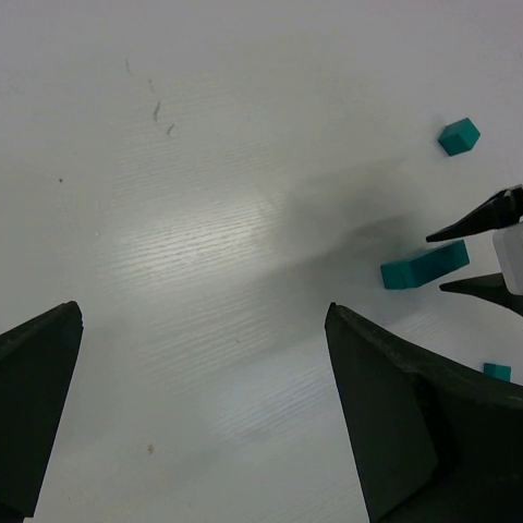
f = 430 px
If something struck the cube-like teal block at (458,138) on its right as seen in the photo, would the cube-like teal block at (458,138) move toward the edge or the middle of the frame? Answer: The middle.
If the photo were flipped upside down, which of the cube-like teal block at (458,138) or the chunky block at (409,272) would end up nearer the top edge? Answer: The chunky block.
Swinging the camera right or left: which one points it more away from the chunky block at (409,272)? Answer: Left.
